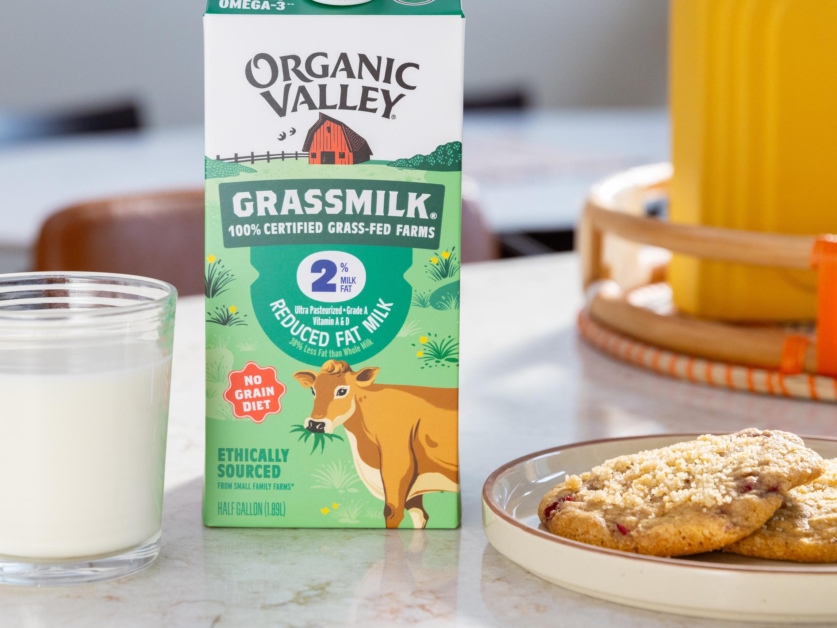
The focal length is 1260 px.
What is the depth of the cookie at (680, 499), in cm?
49.7
